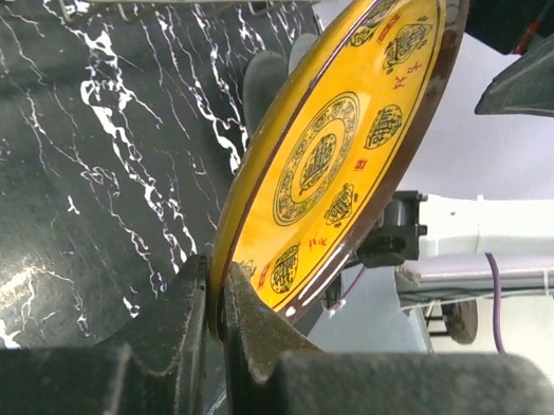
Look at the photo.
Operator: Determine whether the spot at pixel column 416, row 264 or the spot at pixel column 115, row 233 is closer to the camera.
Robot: the spot at pixel column 115, row 233
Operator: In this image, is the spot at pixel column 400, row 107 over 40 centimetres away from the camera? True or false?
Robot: false
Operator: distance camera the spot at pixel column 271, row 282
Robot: 19.2 centimetres
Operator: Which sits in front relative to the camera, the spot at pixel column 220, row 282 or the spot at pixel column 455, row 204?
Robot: the spot at pixel column 220, row 282
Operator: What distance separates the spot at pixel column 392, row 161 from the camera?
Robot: 22.2 centimetres
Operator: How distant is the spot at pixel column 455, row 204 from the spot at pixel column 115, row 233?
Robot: 38.8 centimetres
